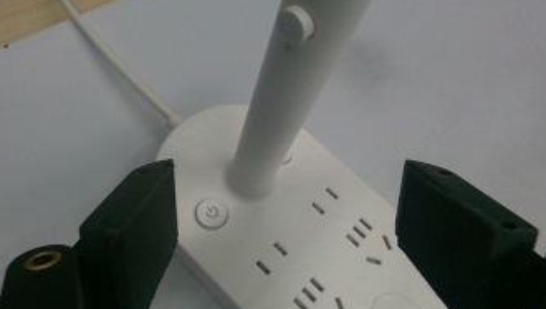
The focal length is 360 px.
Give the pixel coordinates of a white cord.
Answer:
[113,60]

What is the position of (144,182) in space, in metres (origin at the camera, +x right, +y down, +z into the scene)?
(-0.031, 0.007, 0.084)

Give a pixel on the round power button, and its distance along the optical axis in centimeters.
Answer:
(210, 213), 17.3 centimeters

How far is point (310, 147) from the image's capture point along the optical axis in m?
0.208

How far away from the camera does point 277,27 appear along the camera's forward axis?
95mm

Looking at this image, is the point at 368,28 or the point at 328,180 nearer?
the point at 328,180

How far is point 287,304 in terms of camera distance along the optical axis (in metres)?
0.164

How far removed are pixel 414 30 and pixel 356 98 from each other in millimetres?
110

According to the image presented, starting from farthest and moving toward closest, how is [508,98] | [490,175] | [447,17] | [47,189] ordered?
[447,17] > [508,98] > [490,175] > [47,189]

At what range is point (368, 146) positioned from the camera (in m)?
0.259

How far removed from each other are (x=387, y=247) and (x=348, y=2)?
141mm

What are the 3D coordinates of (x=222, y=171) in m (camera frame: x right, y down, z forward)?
(-0.026, 0.009, 0.187)

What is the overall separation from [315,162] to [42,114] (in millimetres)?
166

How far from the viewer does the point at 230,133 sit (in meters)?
0.200

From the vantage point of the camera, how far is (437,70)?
0.315m

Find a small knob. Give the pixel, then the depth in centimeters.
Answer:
[295, 25], 9.0 centimeters

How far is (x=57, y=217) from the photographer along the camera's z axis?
0.610 feet

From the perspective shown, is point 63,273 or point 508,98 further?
point 508,98

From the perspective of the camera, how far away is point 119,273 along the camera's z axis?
0.066 meters

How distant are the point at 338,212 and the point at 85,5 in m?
0.251
